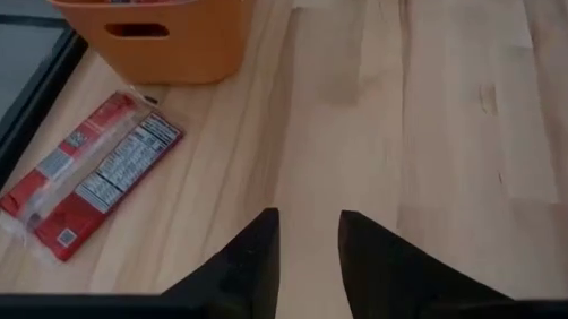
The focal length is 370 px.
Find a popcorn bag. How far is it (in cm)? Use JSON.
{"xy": [58, 205], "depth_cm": 33.3}
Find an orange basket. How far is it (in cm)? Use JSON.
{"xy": [173, 42], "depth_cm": 34.4}
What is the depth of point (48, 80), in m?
0.410
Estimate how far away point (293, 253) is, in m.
0.307
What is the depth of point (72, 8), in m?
0.314
